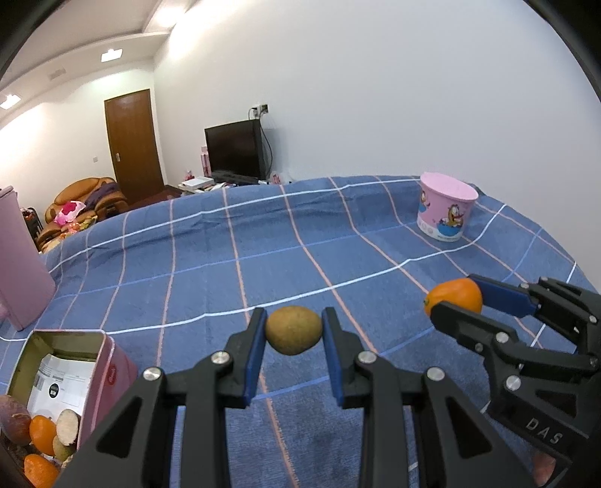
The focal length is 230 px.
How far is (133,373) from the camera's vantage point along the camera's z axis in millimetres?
142

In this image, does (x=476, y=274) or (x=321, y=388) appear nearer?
(x=476, y=274)

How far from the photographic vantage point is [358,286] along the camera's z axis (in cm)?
23.4

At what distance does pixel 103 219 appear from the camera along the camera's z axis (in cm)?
214.9

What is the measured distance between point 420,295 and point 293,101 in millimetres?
1410

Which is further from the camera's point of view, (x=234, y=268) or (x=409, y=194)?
(x=409, y=194)

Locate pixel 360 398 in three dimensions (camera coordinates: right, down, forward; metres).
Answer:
(0.022, 0.048, 0.064)

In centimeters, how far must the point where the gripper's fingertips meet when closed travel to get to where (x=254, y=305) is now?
10.0

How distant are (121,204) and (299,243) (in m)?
3.214

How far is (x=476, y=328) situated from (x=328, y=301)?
0.147 metres

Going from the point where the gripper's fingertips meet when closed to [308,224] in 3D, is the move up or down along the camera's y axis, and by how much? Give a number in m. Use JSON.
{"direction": "up", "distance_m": 0.083}

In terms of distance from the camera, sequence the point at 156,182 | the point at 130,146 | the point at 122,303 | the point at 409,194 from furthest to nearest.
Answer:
the point at 156,182
the point at 130,146
the point at 409,194
the point at 122,303

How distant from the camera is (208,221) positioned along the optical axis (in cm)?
31.5

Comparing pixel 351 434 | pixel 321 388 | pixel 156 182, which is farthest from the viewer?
pixel 156 182

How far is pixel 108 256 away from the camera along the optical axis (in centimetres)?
28.0

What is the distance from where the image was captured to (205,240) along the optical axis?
30.6cm

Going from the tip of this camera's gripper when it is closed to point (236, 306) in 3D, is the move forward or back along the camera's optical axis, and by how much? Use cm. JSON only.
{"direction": "forward", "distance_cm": 9.0}

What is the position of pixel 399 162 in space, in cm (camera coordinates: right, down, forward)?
(49.5, -44.3, 93.5)

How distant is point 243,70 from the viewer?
1324 mm

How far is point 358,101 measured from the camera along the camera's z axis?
92.0cm

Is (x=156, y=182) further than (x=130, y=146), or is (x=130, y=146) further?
(x=156, y=182)

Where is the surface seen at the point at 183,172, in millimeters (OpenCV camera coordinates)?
(-1643, -1246, 2964)

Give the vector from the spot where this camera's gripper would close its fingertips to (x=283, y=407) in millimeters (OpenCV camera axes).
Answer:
(-7, 69, 4)

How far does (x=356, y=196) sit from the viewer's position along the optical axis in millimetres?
355

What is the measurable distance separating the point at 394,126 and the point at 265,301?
1.028m

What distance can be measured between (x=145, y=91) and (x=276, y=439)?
4750mm

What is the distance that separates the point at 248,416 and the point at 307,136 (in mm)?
1416
